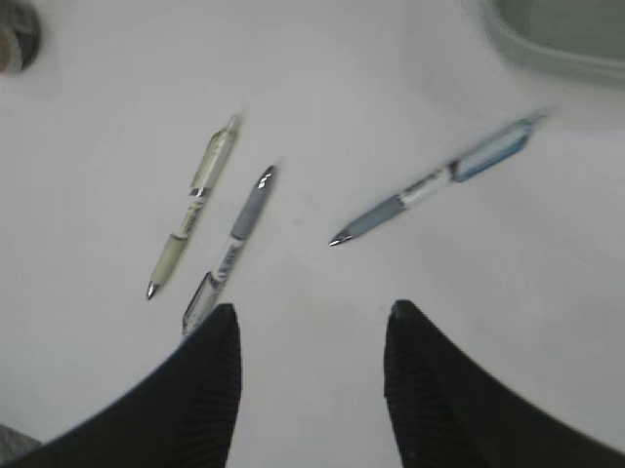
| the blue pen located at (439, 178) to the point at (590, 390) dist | 0.157 m |
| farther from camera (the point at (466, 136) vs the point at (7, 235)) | the point at (7, 235) |
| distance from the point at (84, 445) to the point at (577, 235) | 0.290 m |
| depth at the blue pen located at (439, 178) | 0.294 m |
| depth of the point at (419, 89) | 0.301 m |
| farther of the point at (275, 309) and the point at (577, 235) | the point at (275, 309) |
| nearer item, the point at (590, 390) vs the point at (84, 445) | the point at (84, 445) |
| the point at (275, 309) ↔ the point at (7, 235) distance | 0.242 m |
